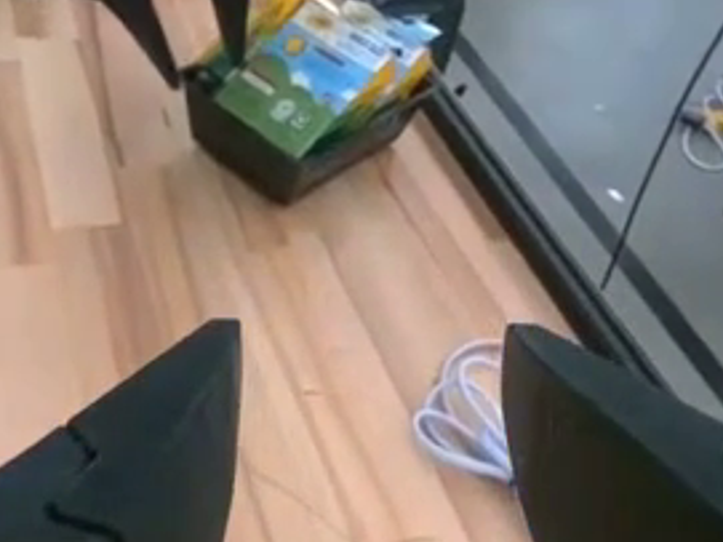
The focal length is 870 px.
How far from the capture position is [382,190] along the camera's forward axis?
1.954 ft

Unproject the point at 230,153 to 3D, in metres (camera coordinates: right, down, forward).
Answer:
(-0.086, -0.076, 0.555)

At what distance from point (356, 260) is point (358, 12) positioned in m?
0.17

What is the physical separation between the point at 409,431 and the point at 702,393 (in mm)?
1473

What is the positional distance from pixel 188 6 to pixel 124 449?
0.69 metres

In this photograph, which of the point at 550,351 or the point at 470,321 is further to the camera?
the point at 470,321

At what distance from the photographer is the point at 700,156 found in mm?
2422

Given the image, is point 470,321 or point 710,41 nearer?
point 470,321

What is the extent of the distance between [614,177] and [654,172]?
0.14m

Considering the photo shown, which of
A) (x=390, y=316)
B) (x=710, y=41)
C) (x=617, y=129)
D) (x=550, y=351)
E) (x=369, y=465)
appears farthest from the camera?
(x=710, y=41)

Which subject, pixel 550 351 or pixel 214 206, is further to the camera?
pixel 214 206

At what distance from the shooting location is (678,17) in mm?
3092

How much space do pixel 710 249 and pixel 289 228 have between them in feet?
5.97

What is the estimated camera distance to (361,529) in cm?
41.3

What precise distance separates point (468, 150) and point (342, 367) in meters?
0.23

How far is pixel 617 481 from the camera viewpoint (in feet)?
0.26

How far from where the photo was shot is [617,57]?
108.33 inches

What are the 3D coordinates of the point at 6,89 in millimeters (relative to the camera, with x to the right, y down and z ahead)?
(-243, -124, 570)

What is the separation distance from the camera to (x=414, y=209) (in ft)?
1.94

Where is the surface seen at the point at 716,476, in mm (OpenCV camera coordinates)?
(27, 16, 69)

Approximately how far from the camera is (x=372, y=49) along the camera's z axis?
536mm

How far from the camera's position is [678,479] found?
2.72 inches

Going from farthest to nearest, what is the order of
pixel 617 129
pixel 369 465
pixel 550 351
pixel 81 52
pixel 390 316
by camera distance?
pixel 617 129 > pixel 81 52 > pixel 390 316 > pixel 369 465 > pixel 550 351
